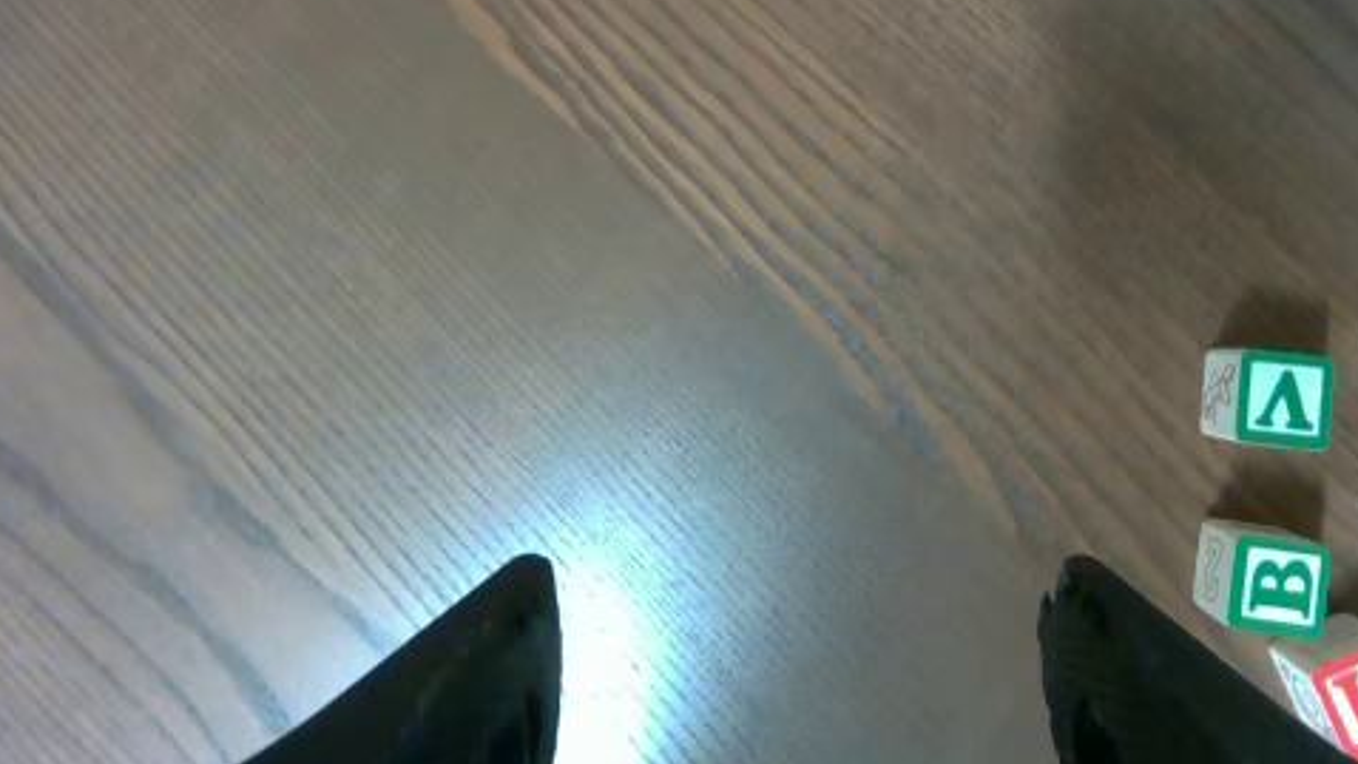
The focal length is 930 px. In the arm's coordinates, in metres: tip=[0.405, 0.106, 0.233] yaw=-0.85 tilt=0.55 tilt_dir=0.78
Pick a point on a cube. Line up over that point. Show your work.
Cube: pixel (1274, 396)
Going straight down, the gripper lands at: (814, 443)
Error right in the image ≈ 0.148 m
Error up in the image ≈ 0.020 m
Image right, in the arm's axes = (cos(yaw), sin(yaw)) = (cos(-0.85), sin(-0.85)) = (0.660, -0.751)
Image up, in the arm's axes = (-sin(yaw), cos(yaw)) = (0.751, 0.660)
Move = error right * image right + error up * image up = 0.148 * (0.660, -0.751) + 0.020 * (0.751, 0.660) = (0.113, -0.098) m
New position = tip + move = (0.405, 0.106) + (0.113, -0.098) = (0.518, 0.008) m
Distance to move = sqrt(0.113^2 + (-0.098)^2) = 0.150 m
Lined up before moving (within 0.02 m)? 0.150 >= 0.02, so no
